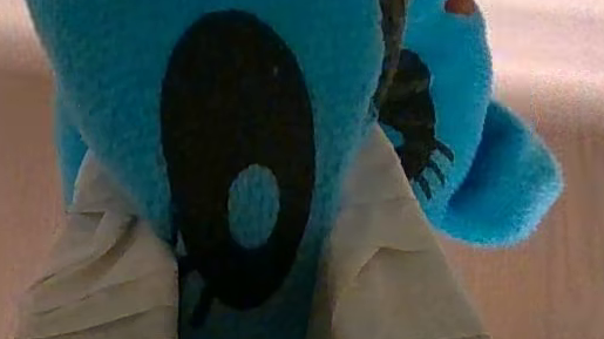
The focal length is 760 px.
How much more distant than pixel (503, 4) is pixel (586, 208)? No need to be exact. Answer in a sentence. From the viewpoint, pixel (586, 208) is farther than pixel (503, 4) by approximately 0.13 m.
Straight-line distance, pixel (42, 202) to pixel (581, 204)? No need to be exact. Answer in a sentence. Measured point to point, pixel (42, 202) and pixel (581, 204) are 0.31 m apart.
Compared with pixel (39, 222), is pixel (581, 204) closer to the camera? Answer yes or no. no
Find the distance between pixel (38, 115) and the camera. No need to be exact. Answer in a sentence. The depth at pixel (38, 115) is 0.36 m.
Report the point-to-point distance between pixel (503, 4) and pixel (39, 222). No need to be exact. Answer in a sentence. The distance of pixel (503, 4) from pixel (39, 222) is about 0.24 m.
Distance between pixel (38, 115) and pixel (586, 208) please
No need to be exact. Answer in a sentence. A straight line from pixel (38, 115) to pixel (586, 208) would be 0.33 m long.
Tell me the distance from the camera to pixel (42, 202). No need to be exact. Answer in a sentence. The photo places pixel (42, 202) at a depth of 0.38 m.
